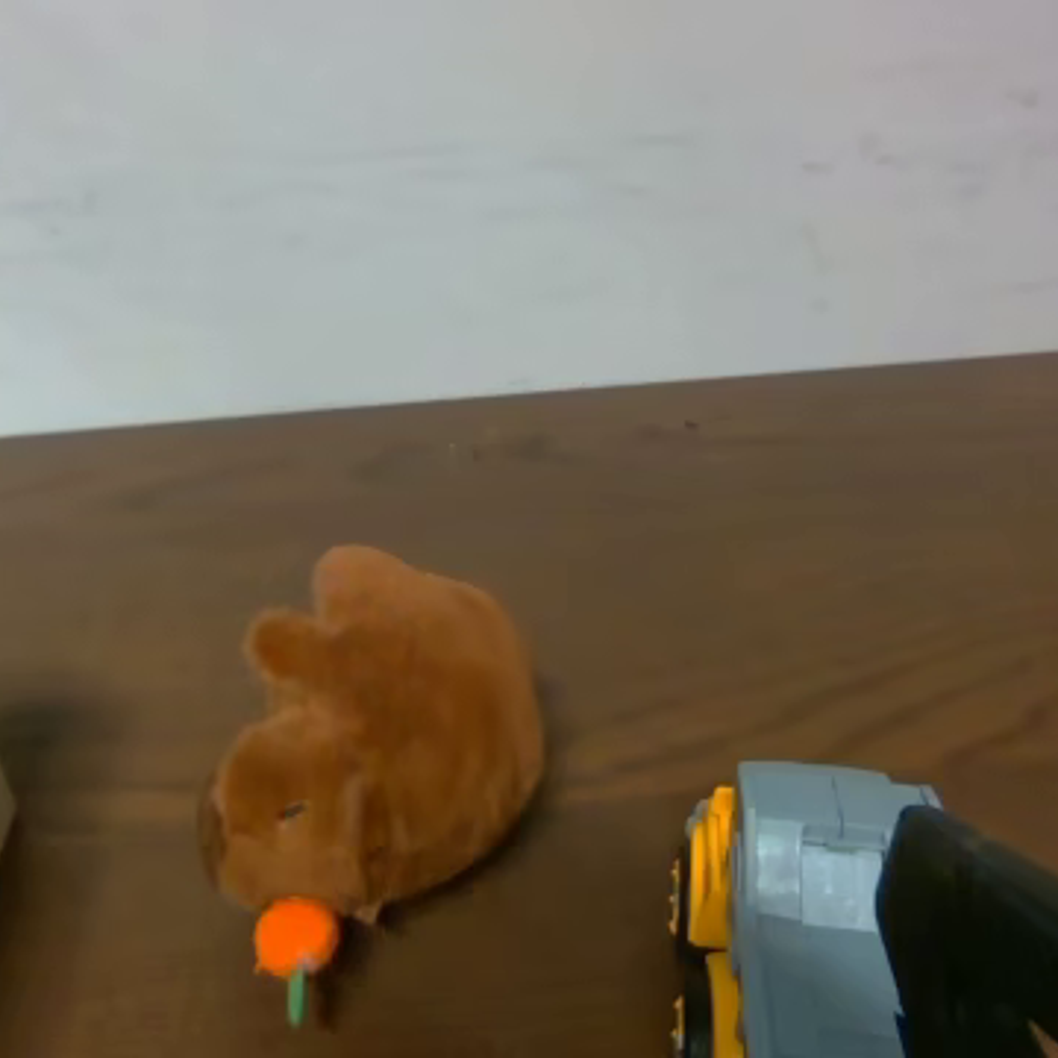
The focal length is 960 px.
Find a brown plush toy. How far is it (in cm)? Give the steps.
Pixel: (377, 780)
Endpoints: (339, 912), (428, 574)
Size in pixels = √((428 - 339)² + (912 - 574)²) = 350 px
Actual size ≈ 9.9 cm
Distance = focal length × actual size / size in pixels = 960 × 9.9 / 350 = 27.2 cm
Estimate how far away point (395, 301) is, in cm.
58.8
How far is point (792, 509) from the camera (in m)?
0.48
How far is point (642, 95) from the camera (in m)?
0.54
